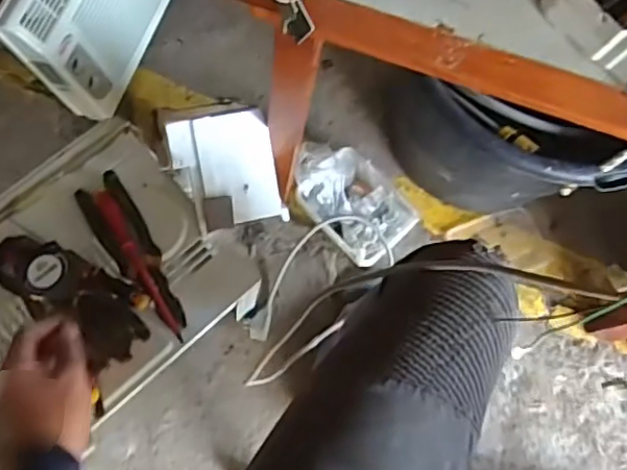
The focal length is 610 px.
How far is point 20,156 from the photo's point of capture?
1.135m

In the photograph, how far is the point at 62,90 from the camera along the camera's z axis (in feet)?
3.422

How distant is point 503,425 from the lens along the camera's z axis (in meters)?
1.091

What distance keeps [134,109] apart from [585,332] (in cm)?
92.9

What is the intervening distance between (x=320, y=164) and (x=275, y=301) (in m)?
0.259

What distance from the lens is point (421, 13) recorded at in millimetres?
418

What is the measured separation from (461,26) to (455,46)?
1.5cm

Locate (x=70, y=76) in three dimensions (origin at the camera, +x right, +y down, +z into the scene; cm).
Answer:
(-42.1, -27.5, 99.3)

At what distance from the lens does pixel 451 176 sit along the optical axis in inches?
41.32

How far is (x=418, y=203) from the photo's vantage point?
116.6 centimetres

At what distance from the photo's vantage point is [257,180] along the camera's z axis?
0.819 m

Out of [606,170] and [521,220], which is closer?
[606,170]

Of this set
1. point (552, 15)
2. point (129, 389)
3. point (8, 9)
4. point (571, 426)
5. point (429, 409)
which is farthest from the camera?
point (571, 426)

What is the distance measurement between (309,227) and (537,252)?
421 millimetres

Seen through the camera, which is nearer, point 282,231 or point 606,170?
point 606,170

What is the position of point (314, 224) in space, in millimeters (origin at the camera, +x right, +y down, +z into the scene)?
(-2, -23, 1102)

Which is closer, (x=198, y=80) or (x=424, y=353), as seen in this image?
(x=424, y=353)

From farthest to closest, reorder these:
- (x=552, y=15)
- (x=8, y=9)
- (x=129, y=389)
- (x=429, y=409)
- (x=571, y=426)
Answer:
(x=571, y=426) → (x=8, y=9) → (x=129, y=389) → (x=429, y=409) → (x=552, y=15)

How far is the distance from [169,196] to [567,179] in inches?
21.59

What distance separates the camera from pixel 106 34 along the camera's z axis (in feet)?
3.399

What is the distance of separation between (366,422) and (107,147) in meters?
0.543

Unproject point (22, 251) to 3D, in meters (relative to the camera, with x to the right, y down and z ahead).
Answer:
(-0.359, 0.019, 0.722)

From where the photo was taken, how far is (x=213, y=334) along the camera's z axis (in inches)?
42.14
